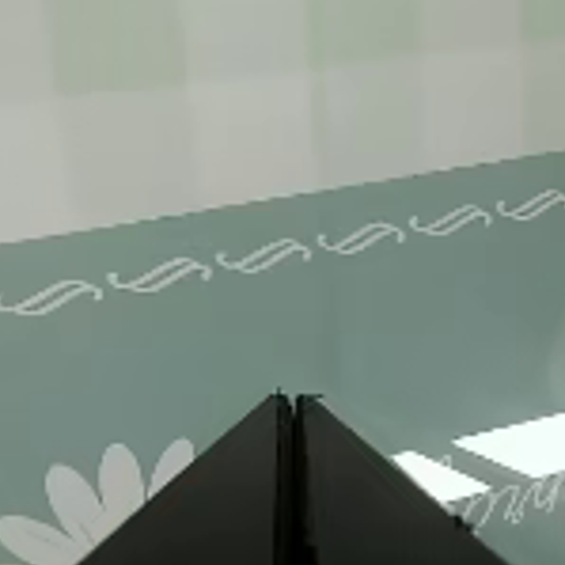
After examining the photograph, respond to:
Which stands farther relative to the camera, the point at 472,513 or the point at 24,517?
the point at 472,513

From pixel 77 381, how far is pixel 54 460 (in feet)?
0.09

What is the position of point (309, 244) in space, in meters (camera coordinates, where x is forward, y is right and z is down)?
(0.305, 0.009, -0.013)

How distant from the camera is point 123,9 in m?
0.27

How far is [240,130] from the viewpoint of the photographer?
0.29m

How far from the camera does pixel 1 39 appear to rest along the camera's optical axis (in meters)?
0.26

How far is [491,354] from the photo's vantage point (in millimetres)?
342

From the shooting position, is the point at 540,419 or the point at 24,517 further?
the point at 540,419

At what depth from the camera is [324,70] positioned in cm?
29.1

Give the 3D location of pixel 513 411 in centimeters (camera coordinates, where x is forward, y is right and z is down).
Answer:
(35.2, 9.0, 5.0)

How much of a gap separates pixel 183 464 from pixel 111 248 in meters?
0.08

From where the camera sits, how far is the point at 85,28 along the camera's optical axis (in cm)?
26.3

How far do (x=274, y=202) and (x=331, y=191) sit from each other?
2.0cm

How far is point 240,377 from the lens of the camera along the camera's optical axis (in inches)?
12.11

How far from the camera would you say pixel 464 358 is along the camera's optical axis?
0.34 m

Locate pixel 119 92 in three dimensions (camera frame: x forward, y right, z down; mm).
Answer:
(271, -48, -56)

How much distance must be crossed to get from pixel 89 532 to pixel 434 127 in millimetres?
179

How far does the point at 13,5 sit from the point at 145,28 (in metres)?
0.04

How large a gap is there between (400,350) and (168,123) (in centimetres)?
11.7

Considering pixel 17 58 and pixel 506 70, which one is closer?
pixel 17 58

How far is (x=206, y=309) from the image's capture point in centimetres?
29.7
